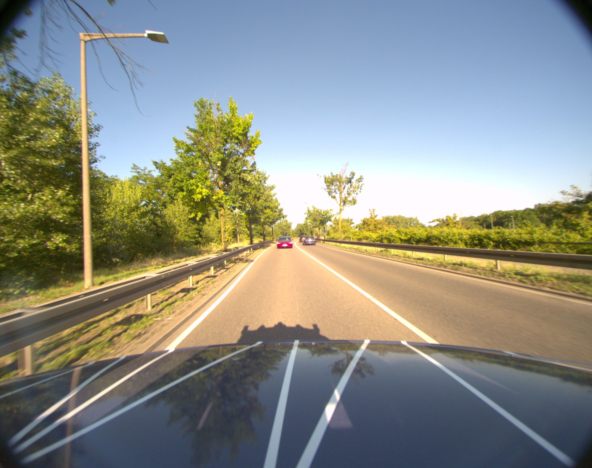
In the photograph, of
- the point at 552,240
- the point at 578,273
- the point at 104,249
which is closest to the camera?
the point at 578,273

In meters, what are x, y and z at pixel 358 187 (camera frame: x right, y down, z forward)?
(7.55, -6.02, 25.46)

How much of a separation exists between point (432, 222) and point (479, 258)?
17.1m

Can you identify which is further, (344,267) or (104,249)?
(104,249)

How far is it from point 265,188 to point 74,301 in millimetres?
21350

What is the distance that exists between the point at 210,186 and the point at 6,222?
6897mm

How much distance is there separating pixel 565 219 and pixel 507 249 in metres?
2.23

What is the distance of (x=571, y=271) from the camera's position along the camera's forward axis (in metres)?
4.50

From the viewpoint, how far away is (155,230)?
56.6ft

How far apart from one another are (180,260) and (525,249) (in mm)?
19972

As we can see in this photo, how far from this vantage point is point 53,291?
717 cm

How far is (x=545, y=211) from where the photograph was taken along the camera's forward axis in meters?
10.0

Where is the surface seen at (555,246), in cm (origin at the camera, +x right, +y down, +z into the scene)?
(998, 40, 804)

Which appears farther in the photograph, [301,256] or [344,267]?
[301,256]

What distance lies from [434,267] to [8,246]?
45.8ft

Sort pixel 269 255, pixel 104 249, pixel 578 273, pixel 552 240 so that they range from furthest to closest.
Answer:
1. pixel 269 255
2. pixel 104 249
3. pixel 552 240
4. pixel 578 273

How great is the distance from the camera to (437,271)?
7.81 m

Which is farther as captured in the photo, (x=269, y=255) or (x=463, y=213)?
(x=463, y=213)

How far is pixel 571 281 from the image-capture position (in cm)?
496

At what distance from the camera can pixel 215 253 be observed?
68.2 feet

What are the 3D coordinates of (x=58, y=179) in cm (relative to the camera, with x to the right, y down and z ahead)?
(-824, -196, 717)

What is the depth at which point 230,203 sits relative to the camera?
12652 millimetres

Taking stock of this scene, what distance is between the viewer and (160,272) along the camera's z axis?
10.5m
